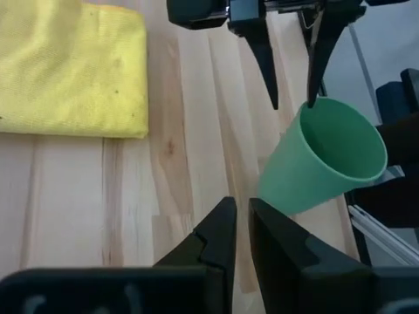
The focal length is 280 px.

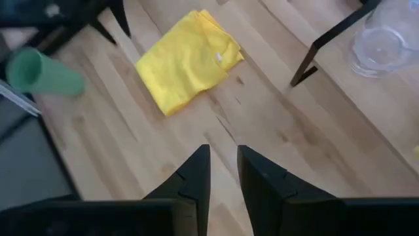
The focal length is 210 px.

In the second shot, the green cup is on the left.
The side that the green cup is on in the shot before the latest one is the right.
